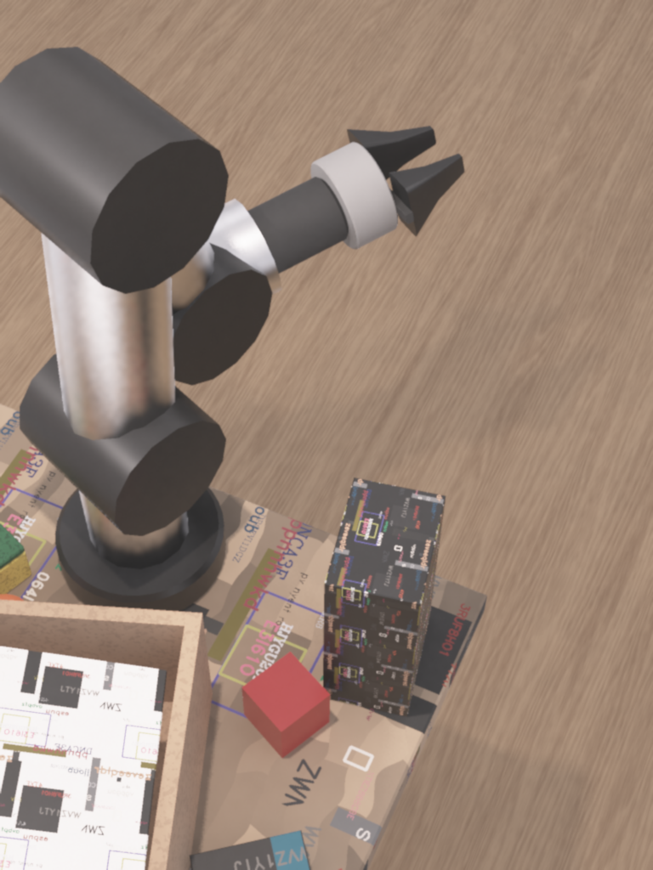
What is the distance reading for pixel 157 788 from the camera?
992 millimetres

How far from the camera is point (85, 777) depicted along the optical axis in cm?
85.7

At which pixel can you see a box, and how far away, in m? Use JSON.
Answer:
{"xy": [380, 595], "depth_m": 0.901}

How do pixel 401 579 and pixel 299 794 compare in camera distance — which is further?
pixel 299 794

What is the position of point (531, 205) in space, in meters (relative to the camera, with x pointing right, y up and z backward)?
(0.322, 0.361, -2.211)

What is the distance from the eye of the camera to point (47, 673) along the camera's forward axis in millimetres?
898

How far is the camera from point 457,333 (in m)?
2.05

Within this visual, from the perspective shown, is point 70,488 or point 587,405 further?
point 587,405

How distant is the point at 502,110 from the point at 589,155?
171 mm

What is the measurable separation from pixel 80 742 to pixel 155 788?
13.7cm

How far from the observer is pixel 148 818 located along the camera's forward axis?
84.8 centimetres

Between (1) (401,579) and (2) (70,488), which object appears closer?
(1) (401,579)

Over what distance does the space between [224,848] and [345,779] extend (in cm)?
10.5

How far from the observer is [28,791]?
0.84 metres

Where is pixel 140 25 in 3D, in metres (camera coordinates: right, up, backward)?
(-0.326, 0.720, -2.472)

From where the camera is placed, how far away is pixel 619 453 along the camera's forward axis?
75.75 inches

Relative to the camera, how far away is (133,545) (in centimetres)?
103.6

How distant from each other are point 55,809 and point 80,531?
28.6 cm
